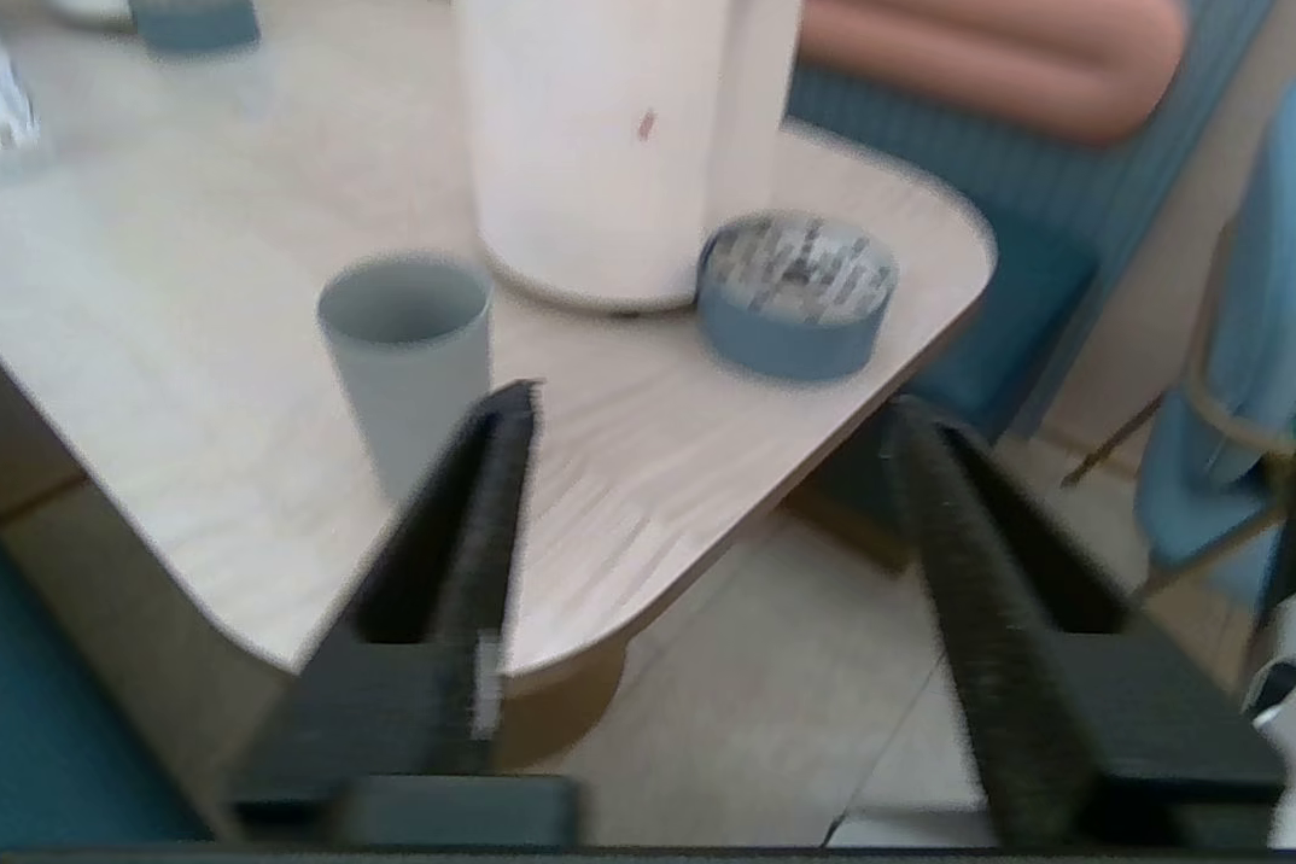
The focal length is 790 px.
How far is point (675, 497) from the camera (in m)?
0.45
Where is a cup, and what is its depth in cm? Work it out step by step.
Location: (406, 304)
Edges: (346, 394), (488, 339)
Size in the image = √((488 − 346)² + (394 − 339)²) = 152 px
Actual size ≈ 7.1 cm
Distance from the camera = focal length × actual size / size in the image = 790 × 7.1 / 152 = 36.9 cm
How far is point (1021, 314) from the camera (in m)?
1.13
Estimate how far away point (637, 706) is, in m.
1.26
